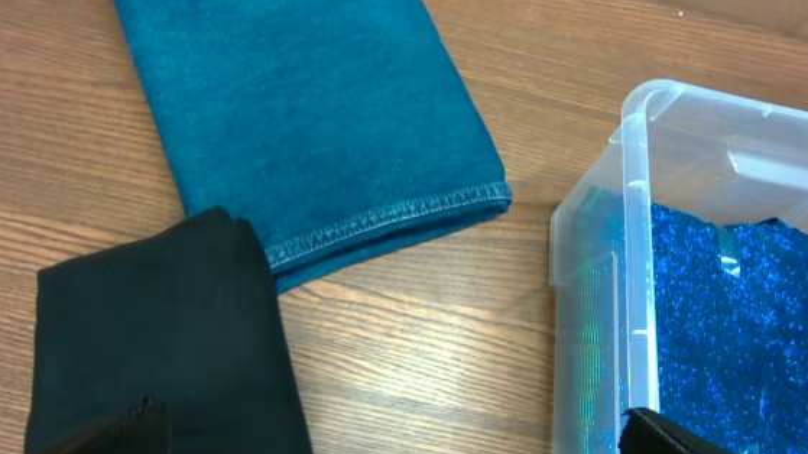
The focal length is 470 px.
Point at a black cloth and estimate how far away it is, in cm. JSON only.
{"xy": [158, 328], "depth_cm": 26.1}
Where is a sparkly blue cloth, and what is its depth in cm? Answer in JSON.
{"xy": [756, 372], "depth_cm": 30.4}
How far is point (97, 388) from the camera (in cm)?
25.7
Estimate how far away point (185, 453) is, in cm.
24.9
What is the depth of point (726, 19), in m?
0.497
